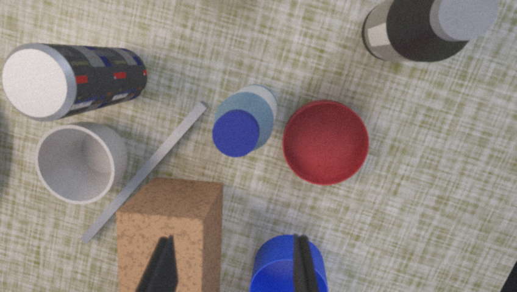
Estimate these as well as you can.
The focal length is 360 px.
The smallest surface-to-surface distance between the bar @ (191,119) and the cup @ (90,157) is 1.0 cm.
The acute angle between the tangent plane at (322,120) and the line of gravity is 90°.
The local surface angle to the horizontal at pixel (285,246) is 90°.
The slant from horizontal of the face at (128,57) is 90°.
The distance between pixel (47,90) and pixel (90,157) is 16.5 cm.
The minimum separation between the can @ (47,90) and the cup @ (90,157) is 2.2 cm.
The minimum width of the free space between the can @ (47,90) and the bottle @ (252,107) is 8.9 cm.
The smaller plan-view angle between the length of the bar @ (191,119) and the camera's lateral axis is 47°.
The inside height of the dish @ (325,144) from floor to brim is 1.7 cm.
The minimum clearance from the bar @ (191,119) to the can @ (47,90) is 5.0 cm.
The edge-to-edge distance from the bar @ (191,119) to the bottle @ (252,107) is 2.4 cm.
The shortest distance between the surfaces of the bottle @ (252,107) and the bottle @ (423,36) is 9.7 cm.
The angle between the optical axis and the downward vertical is 15°.
